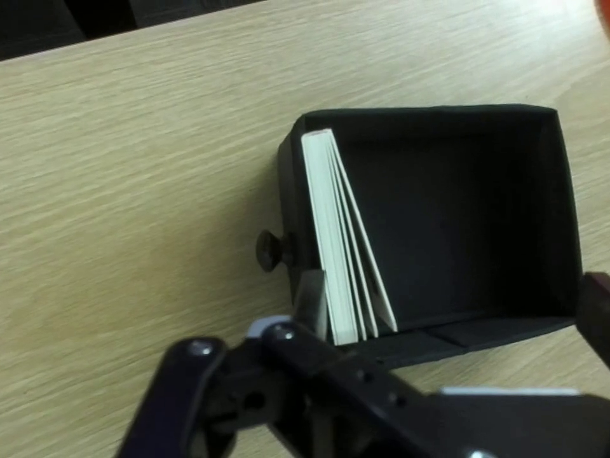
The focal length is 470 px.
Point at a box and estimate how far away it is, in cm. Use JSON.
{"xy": [457, 169], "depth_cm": 33.0}
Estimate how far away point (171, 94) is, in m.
0.280
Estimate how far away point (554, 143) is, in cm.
28.7
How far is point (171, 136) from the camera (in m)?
0.279
